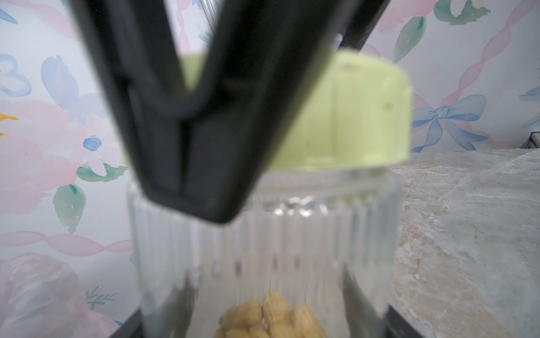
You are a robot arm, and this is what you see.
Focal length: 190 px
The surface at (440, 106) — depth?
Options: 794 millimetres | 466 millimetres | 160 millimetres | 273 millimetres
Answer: 466 millimetres
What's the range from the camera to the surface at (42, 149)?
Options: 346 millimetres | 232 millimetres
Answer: 346 millimetres
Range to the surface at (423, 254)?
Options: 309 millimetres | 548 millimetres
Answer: 309 millimetres
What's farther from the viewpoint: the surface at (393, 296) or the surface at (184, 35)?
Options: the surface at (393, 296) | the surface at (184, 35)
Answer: the surface at (184, 35)
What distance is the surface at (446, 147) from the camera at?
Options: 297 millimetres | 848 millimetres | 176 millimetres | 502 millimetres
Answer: 502 millimetres
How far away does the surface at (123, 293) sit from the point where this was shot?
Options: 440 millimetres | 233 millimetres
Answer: 440 millimetres
